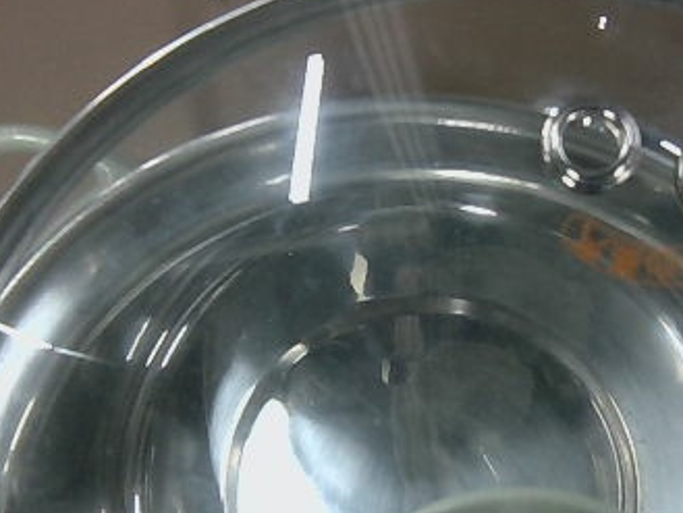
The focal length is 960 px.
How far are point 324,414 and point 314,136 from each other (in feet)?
0.321

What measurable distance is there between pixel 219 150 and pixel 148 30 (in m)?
0.141

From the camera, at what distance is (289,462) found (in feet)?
0.947

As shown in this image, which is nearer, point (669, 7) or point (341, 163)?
point (669, 7)

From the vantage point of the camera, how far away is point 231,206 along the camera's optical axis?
0.758ft

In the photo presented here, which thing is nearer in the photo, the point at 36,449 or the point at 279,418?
the point at 36,449

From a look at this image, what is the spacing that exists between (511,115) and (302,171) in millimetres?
50

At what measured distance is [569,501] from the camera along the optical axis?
166 mm

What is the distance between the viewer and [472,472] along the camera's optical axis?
0.953ft

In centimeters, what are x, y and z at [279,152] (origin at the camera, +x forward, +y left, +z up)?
(22.4, 1.4, 2.3)

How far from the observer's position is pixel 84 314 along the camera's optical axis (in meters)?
0.228

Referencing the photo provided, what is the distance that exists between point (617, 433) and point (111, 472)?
0.475 feet

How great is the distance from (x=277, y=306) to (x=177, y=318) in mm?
30

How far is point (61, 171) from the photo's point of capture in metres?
0.213

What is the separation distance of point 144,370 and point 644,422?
0.466 feet

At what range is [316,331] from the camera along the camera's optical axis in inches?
10.96

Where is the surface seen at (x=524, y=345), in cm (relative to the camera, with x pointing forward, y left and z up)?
(28.0, -5.4, -2.6)

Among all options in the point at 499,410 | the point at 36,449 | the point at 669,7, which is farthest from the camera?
the point at 499,410

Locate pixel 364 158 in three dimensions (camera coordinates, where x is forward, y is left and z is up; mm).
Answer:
(230, -6, 23)

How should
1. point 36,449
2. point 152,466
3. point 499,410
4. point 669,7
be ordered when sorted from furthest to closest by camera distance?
point 499,410
point 152,466
point 36,449
point 669,7

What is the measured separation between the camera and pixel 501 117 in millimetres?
221

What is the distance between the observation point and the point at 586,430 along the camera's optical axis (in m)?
0.284
